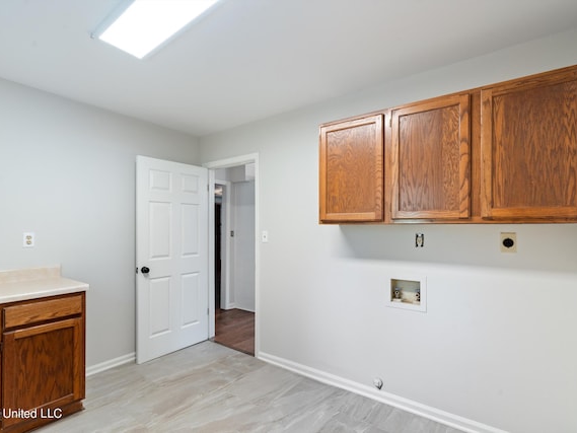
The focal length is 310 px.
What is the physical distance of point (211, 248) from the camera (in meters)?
3.84

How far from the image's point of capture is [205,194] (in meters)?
3.76

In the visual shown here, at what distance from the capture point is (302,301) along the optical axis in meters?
2.90

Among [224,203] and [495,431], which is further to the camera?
[224,203]

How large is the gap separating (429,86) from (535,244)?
49.7 inches

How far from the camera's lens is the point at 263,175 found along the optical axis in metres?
3.22

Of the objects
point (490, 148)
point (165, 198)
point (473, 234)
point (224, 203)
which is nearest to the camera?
point (490, 148)

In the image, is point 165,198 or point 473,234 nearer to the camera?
point 473,234

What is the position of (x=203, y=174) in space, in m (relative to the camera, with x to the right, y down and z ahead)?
(-1.01, -0.50, 3.73)

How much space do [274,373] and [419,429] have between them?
4.27ft

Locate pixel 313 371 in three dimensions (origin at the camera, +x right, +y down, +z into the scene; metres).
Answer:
(0.23, 1.40, 2.78)

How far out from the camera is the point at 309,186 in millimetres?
2833

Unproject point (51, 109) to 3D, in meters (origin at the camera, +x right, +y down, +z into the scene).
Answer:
(-2.00, -0.91, 2.68)

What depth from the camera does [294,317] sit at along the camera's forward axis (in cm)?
295

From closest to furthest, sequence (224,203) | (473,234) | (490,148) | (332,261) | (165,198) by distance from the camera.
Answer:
1. (490,148)
2. (473,234)
3. (332,261)
4. (165,198)
5. (224,203)

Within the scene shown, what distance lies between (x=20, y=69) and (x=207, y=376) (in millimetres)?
2815

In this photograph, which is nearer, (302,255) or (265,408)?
(265,408)

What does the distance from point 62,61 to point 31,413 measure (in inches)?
92.0

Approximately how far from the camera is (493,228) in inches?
75.9

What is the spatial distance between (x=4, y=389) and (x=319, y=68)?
291 centimetres

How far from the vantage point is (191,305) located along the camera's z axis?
3.58 meters

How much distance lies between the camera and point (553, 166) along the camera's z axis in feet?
4.93

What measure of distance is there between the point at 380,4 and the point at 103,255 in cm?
302
